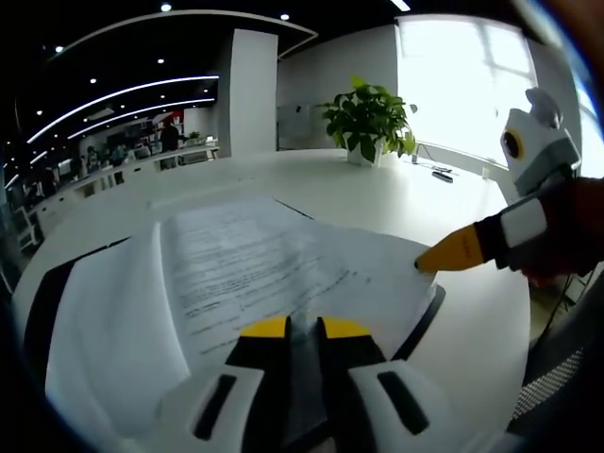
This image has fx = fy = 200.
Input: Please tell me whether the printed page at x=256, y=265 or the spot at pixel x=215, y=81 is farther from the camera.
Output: spot at pixel x=215, y=81
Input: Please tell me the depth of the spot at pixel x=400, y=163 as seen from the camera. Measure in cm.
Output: 88.9
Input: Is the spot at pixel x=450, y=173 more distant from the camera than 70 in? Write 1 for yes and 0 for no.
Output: 0
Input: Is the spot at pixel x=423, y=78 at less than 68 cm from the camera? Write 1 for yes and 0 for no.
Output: 0
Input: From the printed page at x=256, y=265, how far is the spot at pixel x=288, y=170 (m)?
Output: 0.469
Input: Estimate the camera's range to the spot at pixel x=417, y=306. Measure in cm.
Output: 12.2
